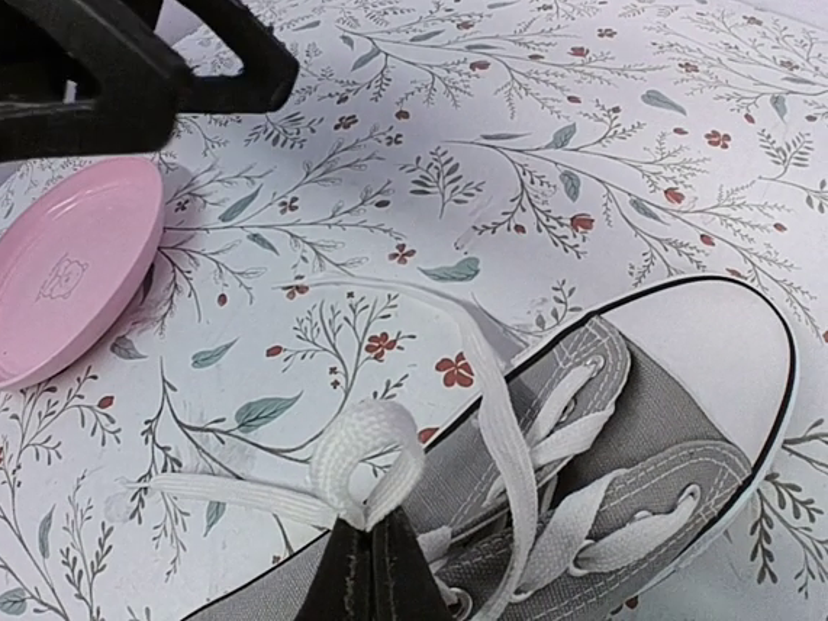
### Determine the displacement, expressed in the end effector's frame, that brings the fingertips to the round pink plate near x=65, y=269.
Move the gripper 213 mm to the left, 43 mm down and 217 mm forward.

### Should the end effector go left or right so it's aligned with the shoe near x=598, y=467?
Right for the shoe near x=598, y=467.

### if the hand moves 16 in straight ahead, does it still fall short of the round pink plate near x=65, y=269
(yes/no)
no

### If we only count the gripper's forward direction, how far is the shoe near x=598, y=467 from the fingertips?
13 mm forward.

